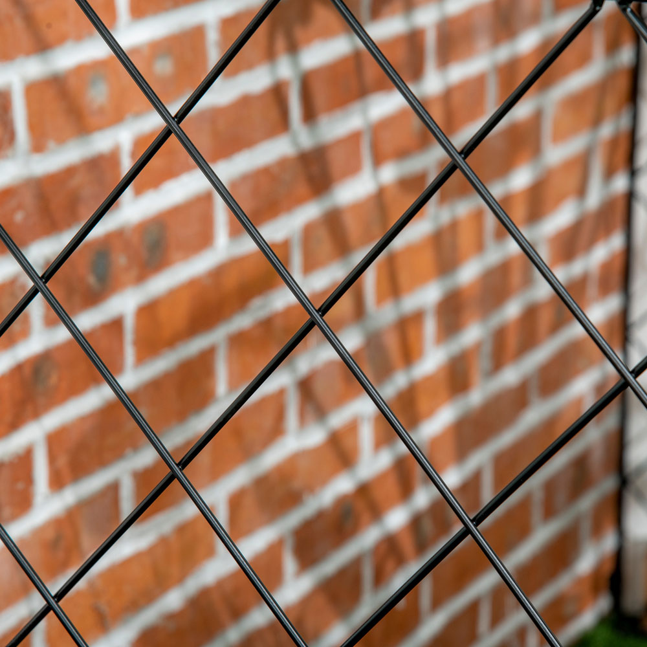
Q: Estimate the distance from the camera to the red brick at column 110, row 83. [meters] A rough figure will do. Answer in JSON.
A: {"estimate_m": 1.5}
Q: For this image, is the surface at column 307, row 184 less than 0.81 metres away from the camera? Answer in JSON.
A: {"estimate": false}
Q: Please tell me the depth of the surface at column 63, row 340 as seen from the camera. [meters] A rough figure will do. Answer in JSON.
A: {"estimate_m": 1.6}
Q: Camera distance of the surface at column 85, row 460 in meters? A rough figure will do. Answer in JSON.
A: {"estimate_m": 1.6}
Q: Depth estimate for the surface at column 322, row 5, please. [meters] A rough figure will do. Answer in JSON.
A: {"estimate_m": 1.7}
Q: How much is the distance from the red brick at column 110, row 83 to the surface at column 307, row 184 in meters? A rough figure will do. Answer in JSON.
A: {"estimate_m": 0.3}
